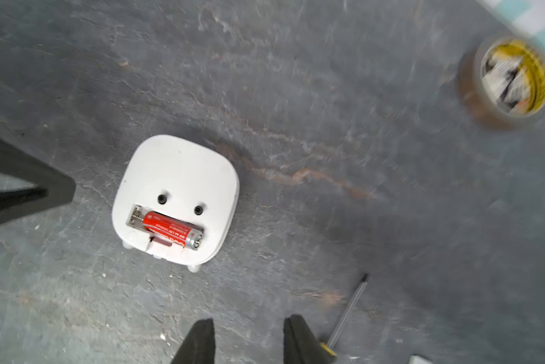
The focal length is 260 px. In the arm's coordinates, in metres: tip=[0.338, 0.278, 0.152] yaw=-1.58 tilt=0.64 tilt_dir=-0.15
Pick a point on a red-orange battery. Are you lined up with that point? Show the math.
Red-orange battery: at (169, 228)
Going straight down, the gripper lands at: (233, 280)
Error right in the image ≈ -0.051 m
Error up in the image ≈ 0.042 m
Image right, in the arm's axes = (cos(yaw), sin(yaw)) = (cos(-1.58), sin(-1.58)) = (-0.009, -1.000)
Image up, in the arm's axes = (-sin(yaw), cos(yaw)) = (1.000, -0.009)
Move = error right * image right + error up * image up = -0.051 * (-0.009, -1.000) + 0.042 * (1.000, -0.009) = (0.042, 0.051) m
Target = tip + move = (0.338, 0.278) + (0.042, 0.051) = (0.380, 0.329) m
Length of the move = sqrt(0.042^2 + 0.051^2) = 0.066 m
Lined up (within 0.02 m)? 0.066 >= 0.02, so no
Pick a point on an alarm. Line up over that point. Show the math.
Alarm: at (175, 170)
Going straight down, the gripper lands at: (233, 280)
Error right in the image ≈ -0.050 m
Error up in the image ≈ 0.086 m
Image right, in the arm's axes = (cos(yaw), sin(yaw)) = (cos(-1.58), sin(-1.58)) = (-0.009, -1.000)
Image up, in the arm's axes = (-sin(yaw), cos(yaw)) = (1.000, -0.009)
Move = error right * image right + error up * image up = -0.050 * (-0.009, -1.000) + 0.086 * (1.000, -0.009) = (0.086, 0.049) m
Target = tip + move = (0.338, 0.278) + (0.086, 0.049) = (0.424, 0.327) m
Length of the move = sqrt(0.086^2 + 0.049^2) = 0.099 m
Lined up before the move (within 0.02 m)? 0.099 >= 0.02, so no
